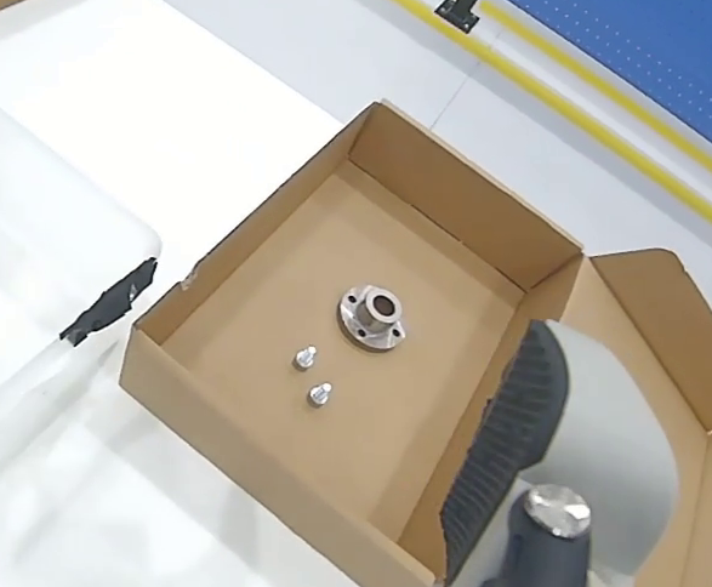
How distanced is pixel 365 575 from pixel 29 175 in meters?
0.314

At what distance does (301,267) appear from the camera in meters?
0.459

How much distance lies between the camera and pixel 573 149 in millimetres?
1889

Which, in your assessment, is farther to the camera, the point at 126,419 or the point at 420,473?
the point at 420,473

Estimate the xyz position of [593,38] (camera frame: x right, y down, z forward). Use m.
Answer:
(0.717, -0.766, 1.926)

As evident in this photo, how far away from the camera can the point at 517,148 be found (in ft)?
5.772

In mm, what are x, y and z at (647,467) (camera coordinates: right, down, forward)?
(41, 26, 91)

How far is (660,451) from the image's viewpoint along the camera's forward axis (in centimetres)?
9.2

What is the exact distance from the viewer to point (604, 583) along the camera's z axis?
8.9 centimetres

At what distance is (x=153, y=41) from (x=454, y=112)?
4.267 feet

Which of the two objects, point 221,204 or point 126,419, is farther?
point 221,204

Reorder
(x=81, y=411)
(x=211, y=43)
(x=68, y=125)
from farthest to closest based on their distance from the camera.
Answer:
(x=211, y=43)
(x=68, y=125)
(x=81, y=411)

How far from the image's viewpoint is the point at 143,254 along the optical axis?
321 mm

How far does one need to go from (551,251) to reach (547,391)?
0.451 m

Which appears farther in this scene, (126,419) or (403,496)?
(403,496)

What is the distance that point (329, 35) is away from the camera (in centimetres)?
166.6

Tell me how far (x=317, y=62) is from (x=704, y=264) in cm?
126.6

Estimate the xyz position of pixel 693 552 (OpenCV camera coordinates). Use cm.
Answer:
(25.4, 20.1, 48.8)

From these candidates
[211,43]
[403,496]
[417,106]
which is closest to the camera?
[403,496]

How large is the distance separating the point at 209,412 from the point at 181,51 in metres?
0.385

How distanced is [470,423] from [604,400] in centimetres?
35.4

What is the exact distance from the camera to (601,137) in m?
1.974

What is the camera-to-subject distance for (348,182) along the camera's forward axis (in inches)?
20.98
